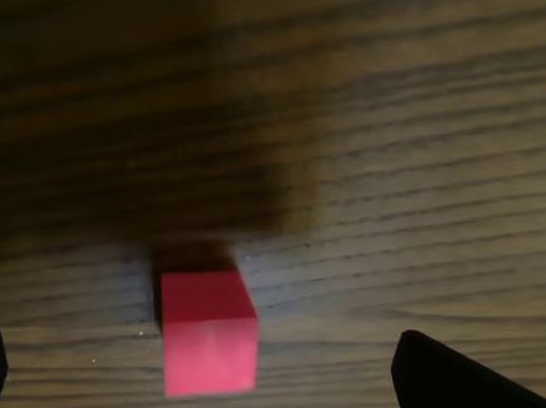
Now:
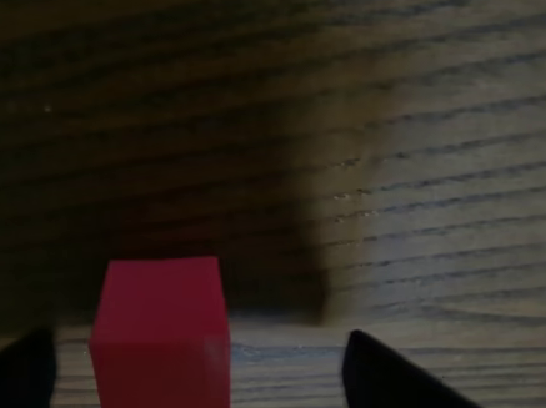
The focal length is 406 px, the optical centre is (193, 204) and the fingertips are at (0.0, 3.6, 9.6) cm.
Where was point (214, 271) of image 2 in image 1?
[239, 279]
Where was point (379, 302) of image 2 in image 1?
[354, 305]
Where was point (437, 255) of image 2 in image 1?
[393, 269]
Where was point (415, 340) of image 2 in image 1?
[377, 335]
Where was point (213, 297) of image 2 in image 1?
[242, 295]
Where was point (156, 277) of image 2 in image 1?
[198, 284]
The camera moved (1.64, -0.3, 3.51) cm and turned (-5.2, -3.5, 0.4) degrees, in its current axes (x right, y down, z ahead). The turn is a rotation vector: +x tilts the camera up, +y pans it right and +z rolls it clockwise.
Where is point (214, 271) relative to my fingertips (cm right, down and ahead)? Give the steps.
In image 1: (239, 279)
Lens distortion: small
Corrected for the turn = (239, 279) rotated by (5.2, 3.5, -0.4) degrees = (264, 241)
Disparity in x = 264 - 214 = 50 px
Pixels from centre = 264 - 193 = 71 px
Depth = (focal length × move right - pixels from centre × move ahead) / disparity = (406 × 1.64 - 71 × 3.51) / 50 = (665.84 - 249.21) / 50 = 416.63 / 50 = 8.3 cm
Right of the camera = (x - centre x) × depth / focal length = (214 - 193) × 8.3 / 406 = 0.4 cm
Down from the camera = (y - centre y) × depth / focal length = (271 - 204) × 8.3 / 406 = 1.4 cm
From the fingertips = (right, down, depth) - fingertips = (0.4, 1.4, 8.3) - (0.0, 3.6, 9.6) = (0.4, -2.2, -1.3) cm
Would closing now pinch that exact spot? no
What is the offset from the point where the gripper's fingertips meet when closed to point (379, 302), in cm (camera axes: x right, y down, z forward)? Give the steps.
In image 1: (354, 305)
Lens distortion: small
Corrected for the turn = (354, 305) rotated by (5.2, 3.5, -0.4) degrees = (381, 268)
Disparity in y = 268 - 302 = -34 px
Pixels from centre = 268 - 204 = 64 px
Depth = (focal length × move down - pixels from centre × move ahead) / disparity = (406 × (-0.3) - 64 × 3.51) / (-34) = (-121.8 - 224.64) / (-34) = -346.44 / (-34) = 10.2 cm
Right of the camera = (x - centre x) × depth / focal length = (379 - 193) × 10.2 / 406 = 4.7 cm
Down from the camera = (y - centre y) × depth / focal length = (302 - 204) × 10.2 / 406 = 2.5 cm
From the fingertips = (right, down, depth) - fingertips = (4.7, 2.5, 10.2) - (0.0, 3.6, 9.6) = (4.7, -1.1, 0.6) cm
Would closing now pinch that exact spot? maybe
